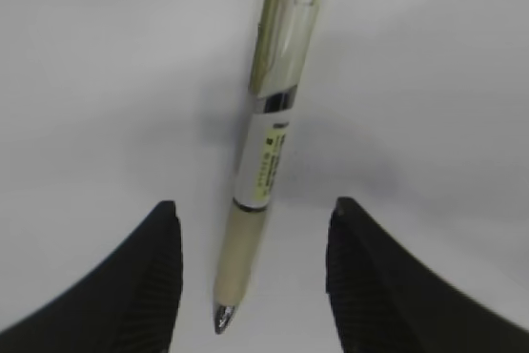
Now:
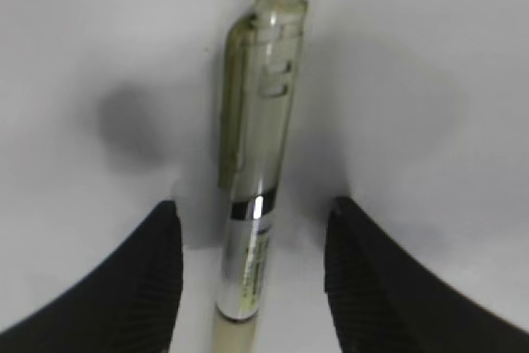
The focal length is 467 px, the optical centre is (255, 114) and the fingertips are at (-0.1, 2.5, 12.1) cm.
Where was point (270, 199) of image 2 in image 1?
[289, 99]
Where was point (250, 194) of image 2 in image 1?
[276, 89]
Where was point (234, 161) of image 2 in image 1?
[265, 63]
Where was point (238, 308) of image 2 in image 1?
[253, 196]
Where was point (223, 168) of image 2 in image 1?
[254, 76]
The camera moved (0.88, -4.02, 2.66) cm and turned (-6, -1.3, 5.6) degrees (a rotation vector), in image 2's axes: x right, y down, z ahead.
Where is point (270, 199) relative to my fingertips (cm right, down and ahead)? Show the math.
In image 1: (289, 99)
Lens distortion: small
With the camera's turn undone = (289, 99) rotated by (6, 1.3, -5.6) degrees = (296, 46)
Shift in y = 46 − 199 = -153 px
Pixels from centre = 46 − 114 = -68 px
Depth = (focal length × move down − pixels from centre × move ahead) ÷ shift = (467 × (-4.02) − (-68) × 2.66) ÷ (-153) = (-1877.34 − (-180.88)) ÷ (-153) = -1696.46 ÷ (-153) = 11.1 cm
Right of the camera = (x − centre x) × depth ÷ focal length = (270 − 255) × 11.1 ÷ 467 = 0.4 cm
Down from the camera = (y − centre y) × depth ÷ focal length = (199 − 114) × 11.1 ÷ 467 = 2.0 cm
Offset = (right, down, depth) − fingertips = (0.4, 2.0, 11.1) − (-0.1, 2.5, 12.1) = (0.5, -0.5, -1.0) cm
Would the fingertips close on that exact spot? yes
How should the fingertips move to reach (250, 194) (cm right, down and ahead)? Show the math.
In image 1: (276, 89)
Lens distortion: small
With the camera's turn undone = (276, 89) rotated by (6, 1.3, -5.6) degrees = (282, 37)
Shift in y = 37 − 194 = -157 px
Pixels from centre = 37 − 114 = -77 px
Depth = (focal length × move down − pixels from centre × move ahead) ÷ shift = (467 × (-4.02) − (-77) × 2.66) ÷ (-157) = (-1877.34 − (-204.82)) ÷ (-157) = -1672.52 ÷ (-157) = 10.7 cm
Right of the camera = (x − centre x) × depth ÷ focal length = (250 − 255) × 10.7 ÷ 467 = -0.1 cm
Down from the camera = (y − centre y) × depth ÷ focal length = (194 − 114) × 10.7 ÷ 467 = 1.8 cm
Offset = (right, down, depth) − fingertips = (-0.1, 1.8, 10.7) − (-0.1, 2.5, 12.1) = (0.0, -0.7, -1.4) cm
Would the fingertips close on that exact spot? maybe
